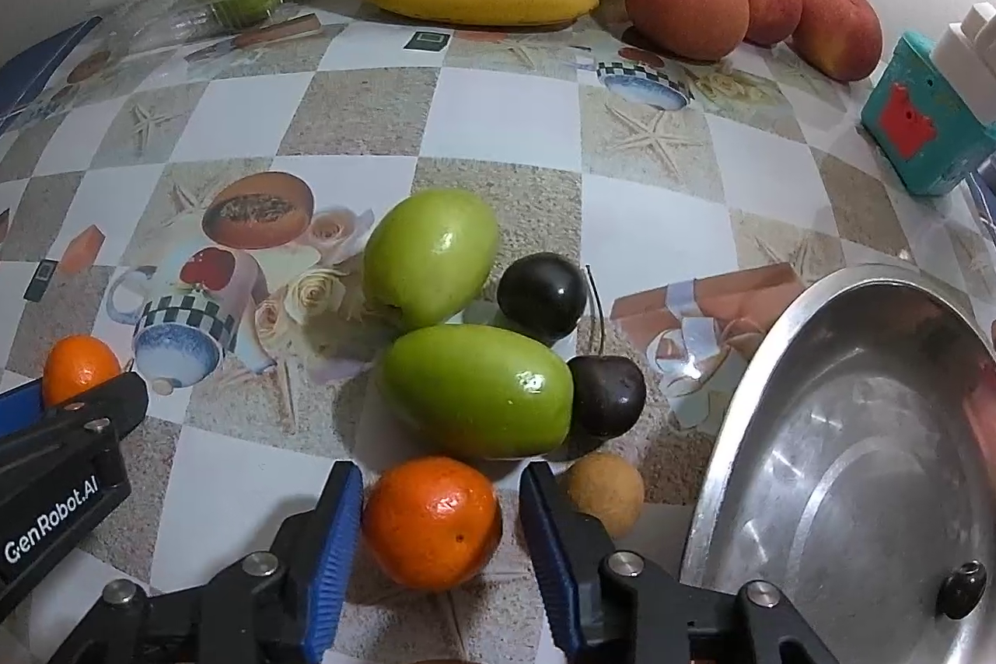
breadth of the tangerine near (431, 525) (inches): 1.4
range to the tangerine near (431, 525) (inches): 4.4
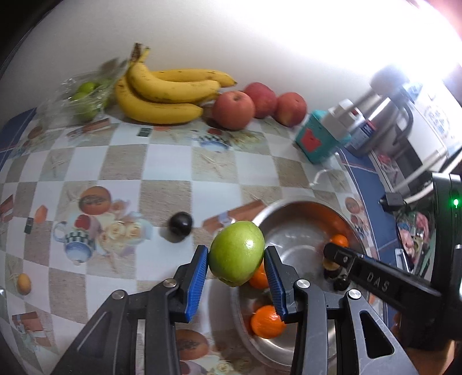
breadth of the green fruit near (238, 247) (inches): 1.4
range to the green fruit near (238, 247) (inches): 4.4
